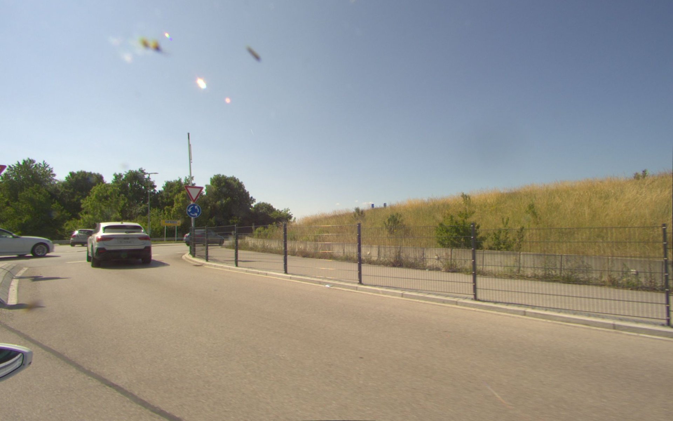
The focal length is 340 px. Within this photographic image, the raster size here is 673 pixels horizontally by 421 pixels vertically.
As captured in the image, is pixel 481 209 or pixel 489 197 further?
pixel 489 197

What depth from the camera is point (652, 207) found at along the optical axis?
13112mm

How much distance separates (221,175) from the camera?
2944 inches

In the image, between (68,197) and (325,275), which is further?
(68,197)

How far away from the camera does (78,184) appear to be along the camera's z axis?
66570mm

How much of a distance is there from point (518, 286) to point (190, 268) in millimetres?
9669

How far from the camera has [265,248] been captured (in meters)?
20.0

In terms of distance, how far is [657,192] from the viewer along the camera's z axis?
532 inches

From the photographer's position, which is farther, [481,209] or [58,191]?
[58,191]

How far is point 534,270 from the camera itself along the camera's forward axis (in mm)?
9588

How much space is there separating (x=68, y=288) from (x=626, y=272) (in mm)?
13203

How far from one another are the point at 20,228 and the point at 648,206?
6819cm

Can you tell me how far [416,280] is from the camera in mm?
9044

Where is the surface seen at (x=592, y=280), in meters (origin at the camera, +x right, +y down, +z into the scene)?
(6.48, 1.55, 8.74)

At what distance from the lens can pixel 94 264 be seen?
468 inches

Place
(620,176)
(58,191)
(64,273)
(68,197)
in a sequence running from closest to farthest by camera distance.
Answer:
1. (64,273)
2. (620,176)
3. (58,191)
4. (68,197)

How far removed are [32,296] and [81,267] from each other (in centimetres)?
529

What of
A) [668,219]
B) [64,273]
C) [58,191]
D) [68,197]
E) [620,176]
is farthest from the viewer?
[68,197]

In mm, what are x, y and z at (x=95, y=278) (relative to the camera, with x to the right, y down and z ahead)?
(-6511, 1584, 9296)

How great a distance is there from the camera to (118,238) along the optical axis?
11.9 metres

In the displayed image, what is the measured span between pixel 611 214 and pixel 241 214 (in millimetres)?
64684

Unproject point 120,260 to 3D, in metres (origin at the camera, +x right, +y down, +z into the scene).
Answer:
(-8.82, 1.72, 13.99)

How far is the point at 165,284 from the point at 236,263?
471cm
